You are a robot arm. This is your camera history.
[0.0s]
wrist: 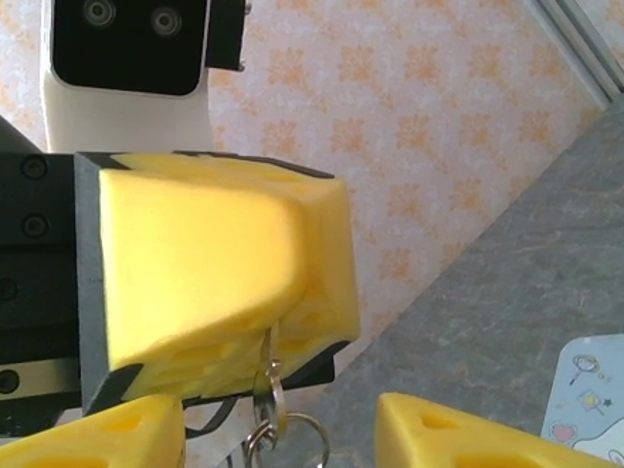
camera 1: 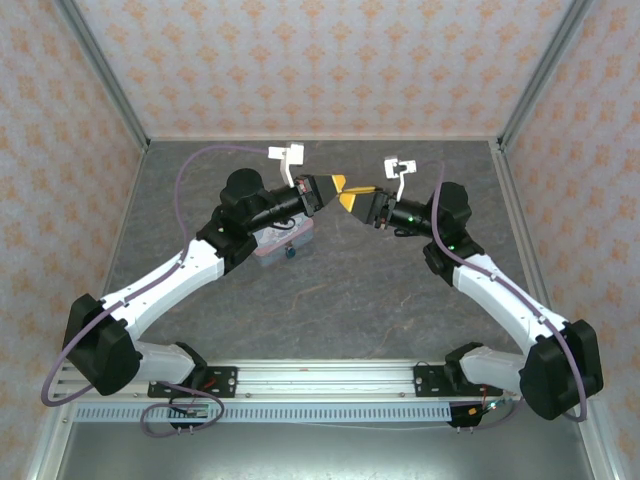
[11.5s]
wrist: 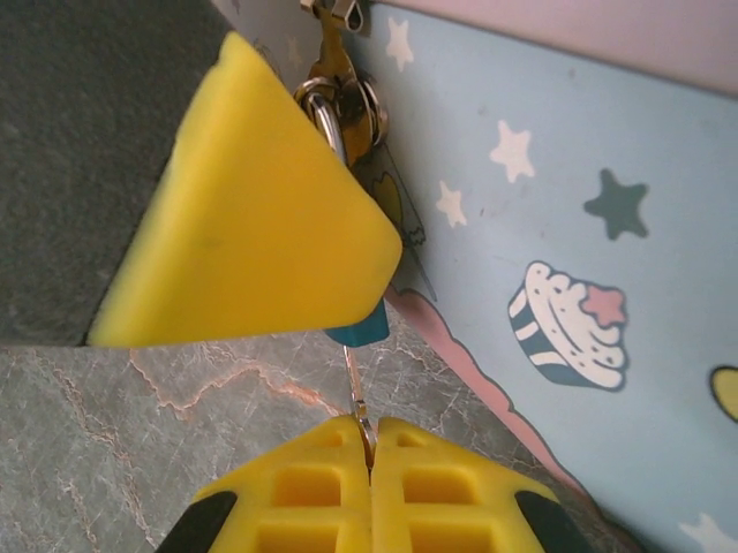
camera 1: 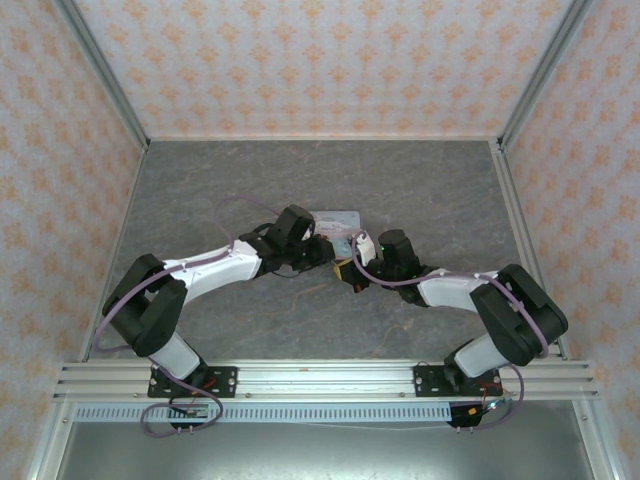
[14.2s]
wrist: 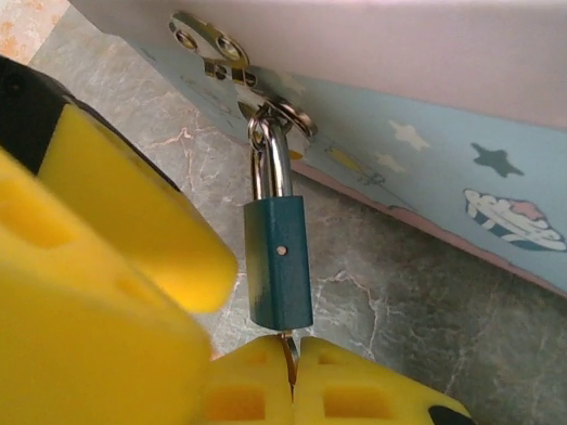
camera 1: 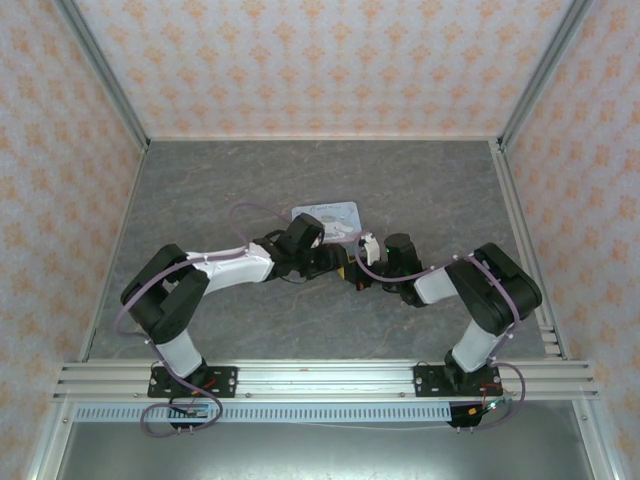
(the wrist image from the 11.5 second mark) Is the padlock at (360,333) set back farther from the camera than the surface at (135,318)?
yes
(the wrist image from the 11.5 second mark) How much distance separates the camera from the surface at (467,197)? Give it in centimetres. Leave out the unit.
6.9
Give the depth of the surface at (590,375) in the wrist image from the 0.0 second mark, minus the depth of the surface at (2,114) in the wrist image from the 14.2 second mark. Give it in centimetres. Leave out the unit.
28.7
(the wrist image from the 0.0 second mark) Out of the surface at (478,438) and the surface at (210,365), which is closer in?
surface at (478,438)
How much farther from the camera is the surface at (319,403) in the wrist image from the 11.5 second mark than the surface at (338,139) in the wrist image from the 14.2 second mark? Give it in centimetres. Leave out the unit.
8.9
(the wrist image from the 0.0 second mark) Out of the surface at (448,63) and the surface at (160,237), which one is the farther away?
surface at (448,63)
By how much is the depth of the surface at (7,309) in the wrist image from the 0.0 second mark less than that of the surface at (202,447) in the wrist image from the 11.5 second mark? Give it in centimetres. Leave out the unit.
6.1
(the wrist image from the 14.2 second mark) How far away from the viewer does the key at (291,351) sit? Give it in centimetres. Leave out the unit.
8.4
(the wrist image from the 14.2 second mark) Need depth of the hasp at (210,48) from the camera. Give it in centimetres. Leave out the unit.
8.3
